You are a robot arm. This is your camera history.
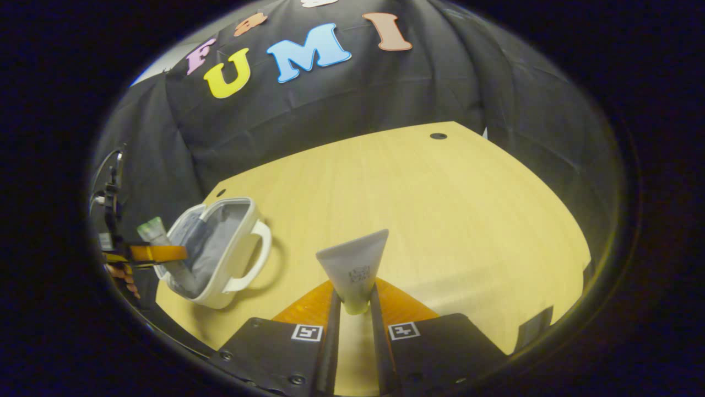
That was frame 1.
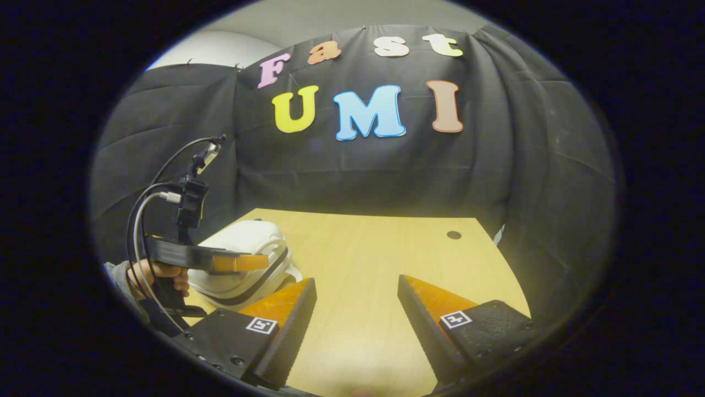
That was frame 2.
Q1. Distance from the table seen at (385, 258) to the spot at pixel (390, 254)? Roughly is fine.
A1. 3 centimeters.

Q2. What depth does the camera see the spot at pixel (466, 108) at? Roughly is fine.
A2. 54 centimeters.

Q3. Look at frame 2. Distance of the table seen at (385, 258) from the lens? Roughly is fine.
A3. 47 centimeters.

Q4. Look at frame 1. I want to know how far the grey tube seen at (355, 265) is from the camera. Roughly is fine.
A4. 9 centimeters.

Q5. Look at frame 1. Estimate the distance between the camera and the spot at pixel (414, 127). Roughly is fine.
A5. 55 centimeters.

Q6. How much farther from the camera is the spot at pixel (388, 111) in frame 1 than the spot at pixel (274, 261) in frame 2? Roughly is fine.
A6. 28 centimeters.

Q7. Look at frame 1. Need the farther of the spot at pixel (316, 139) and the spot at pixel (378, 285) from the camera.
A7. The spot at pixel (316, 139).

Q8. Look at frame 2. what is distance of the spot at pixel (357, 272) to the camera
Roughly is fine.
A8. 43 centimeters.

